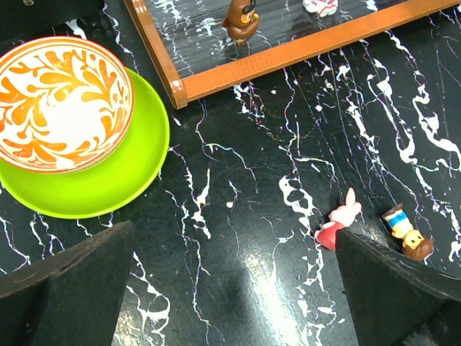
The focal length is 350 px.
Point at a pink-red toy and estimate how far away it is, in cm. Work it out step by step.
Position in the image: (342, 216)
Opposite edges: (322, 245), (355, 201)
Size in pixels = sqrt((355 - 322)**2 + (245 - 201)**2) = 55 px
Physical size ~ 5.1 cm
Depth = focal length * physical size / size in pixels = 350 * 5.1 / 55 = 32.5 cm
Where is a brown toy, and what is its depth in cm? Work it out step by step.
Position in the image: (241, 22)
Opposite edges: (227, 12), (258, 24)
Size in pixels = sqrt((258 - 227)**2 + (24 - 12)**2) = 33 px
Physical size ~ 2.9 cm
Depth = focal length * physical size / size in pixels = 350 * 2.9 / 33 = 30.8 cm
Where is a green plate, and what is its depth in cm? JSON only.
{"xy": [95, 190], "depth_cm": 30.3}
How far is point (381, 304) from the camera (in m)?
0.10
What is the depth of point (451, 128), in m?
0.36
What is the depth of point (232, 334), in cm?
28.8
